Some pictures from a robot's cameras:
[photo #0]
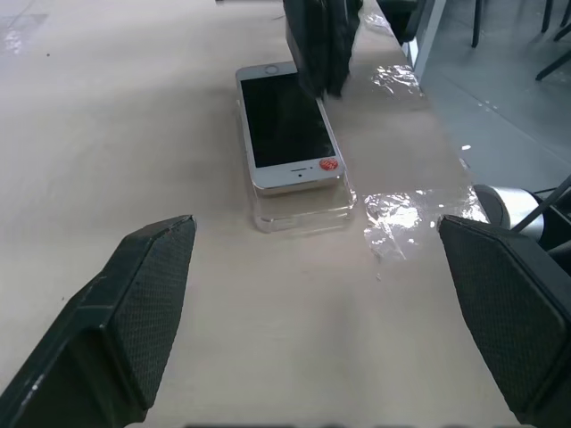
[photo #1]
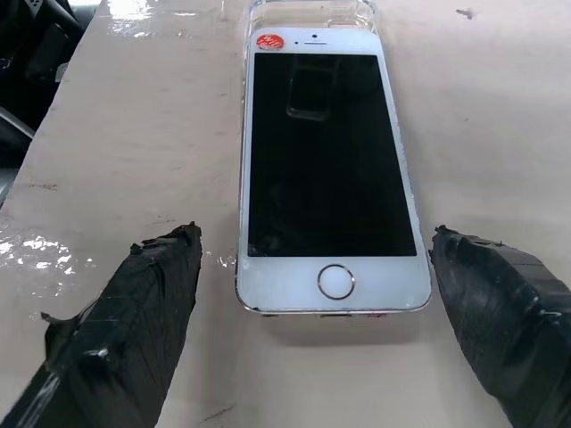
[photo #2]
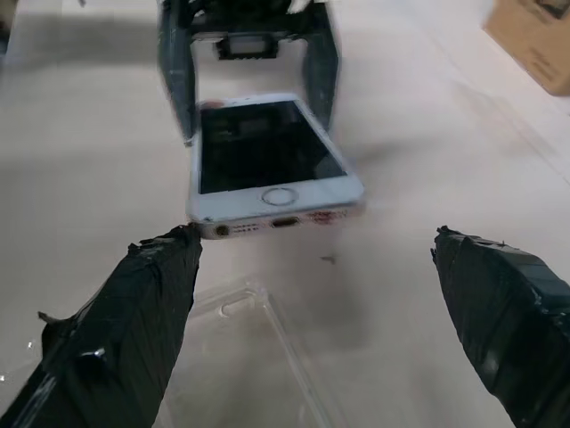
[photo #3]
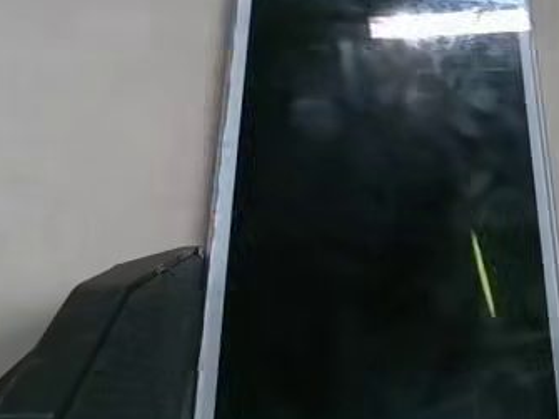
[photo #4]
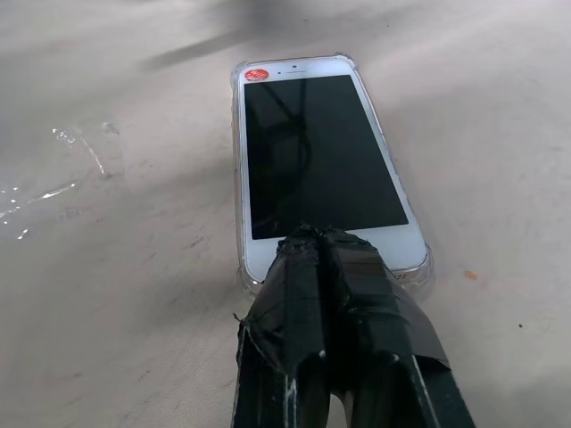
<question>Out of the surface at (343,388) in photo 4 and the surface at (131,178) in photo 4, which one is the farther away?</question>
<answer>surface at (131,178) in photo 4</answer>
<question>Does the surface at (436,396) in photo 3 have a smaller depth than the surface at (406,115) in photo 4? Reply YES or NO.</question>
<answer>YES</answer>
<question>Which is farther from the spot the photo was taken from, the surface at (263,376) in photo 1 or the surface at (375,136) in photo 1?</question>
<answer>surface at (375,136) in photo 1</answer>
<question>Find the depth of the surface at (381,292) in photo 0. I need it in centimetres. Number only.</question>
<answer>16.6</answer>
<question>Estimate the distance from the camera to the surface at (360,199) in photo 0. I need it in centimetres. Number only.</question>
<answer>20.3</answer>
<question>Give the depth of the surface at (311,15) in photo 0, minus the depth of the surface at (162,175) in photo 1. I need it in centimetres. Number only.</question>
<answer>2.4</answer>
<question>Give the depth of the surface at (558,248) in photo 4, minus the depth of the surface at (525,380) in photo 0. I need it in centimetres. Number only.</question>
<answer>4.3</answer>
